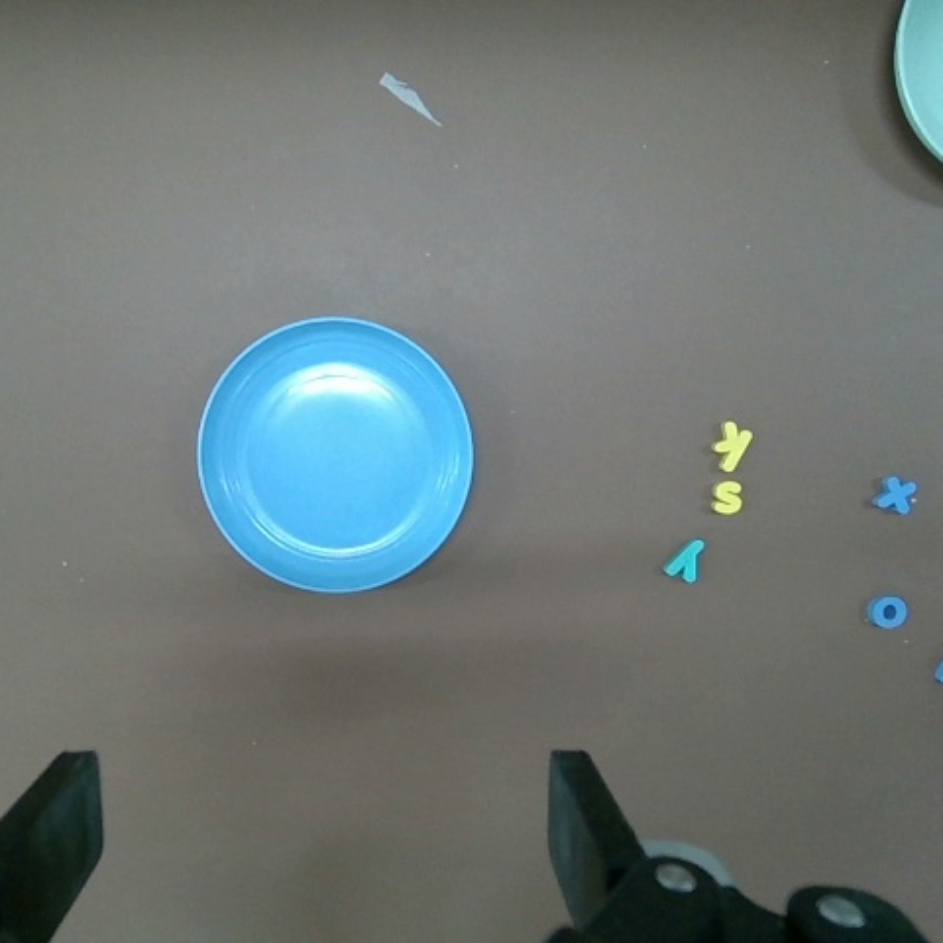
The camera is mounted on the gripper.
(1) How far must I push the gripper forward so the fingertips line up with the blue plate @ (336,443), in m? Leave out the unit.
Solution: 0.402
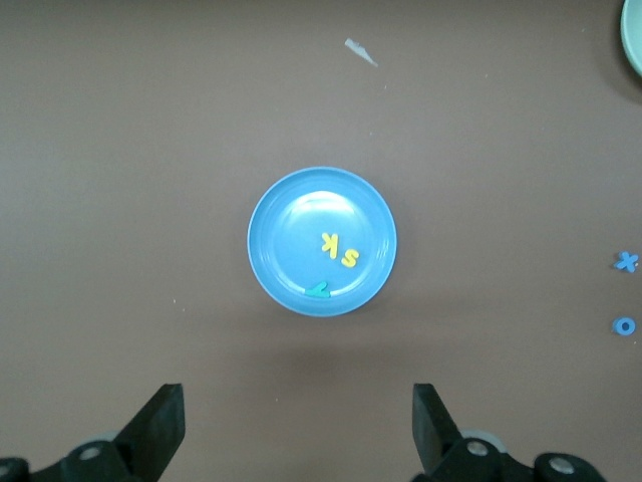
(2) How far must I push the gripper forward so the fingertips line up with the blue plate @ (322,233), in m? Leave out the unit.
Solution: 0.370
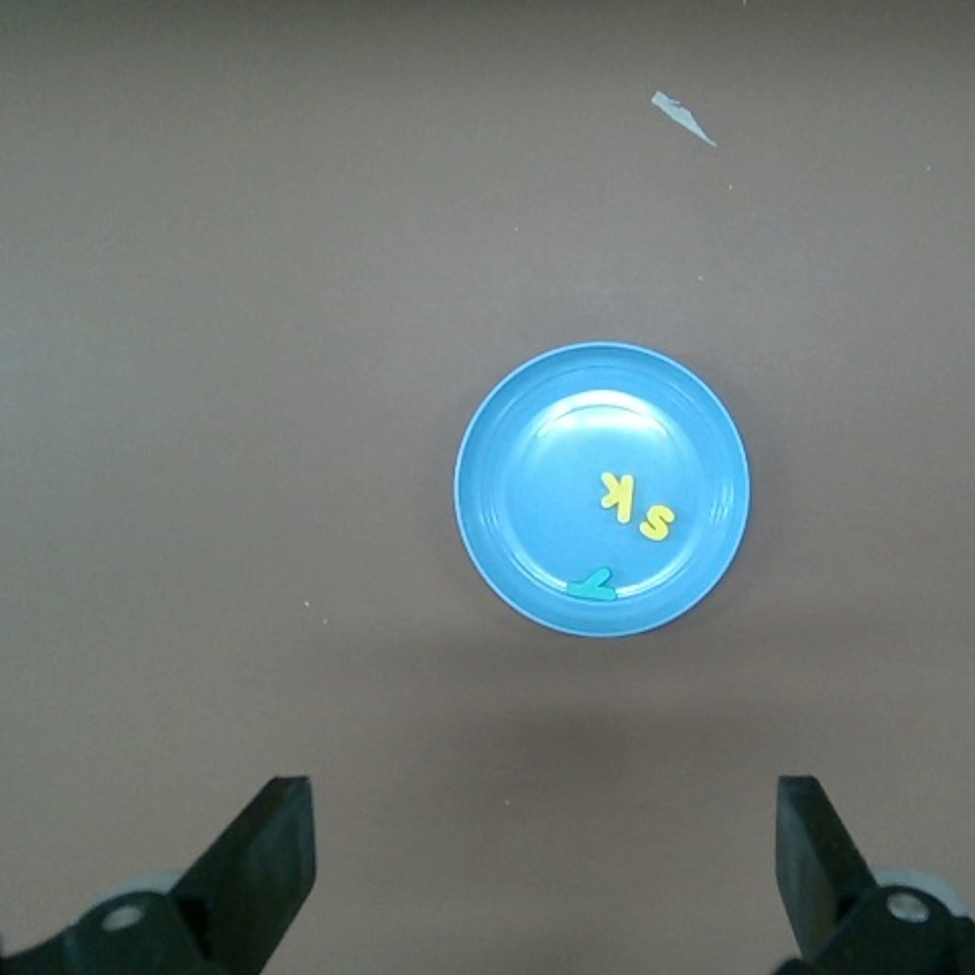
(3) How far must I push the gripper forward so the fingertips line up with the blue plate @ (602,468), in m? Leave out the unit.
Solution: 0.384
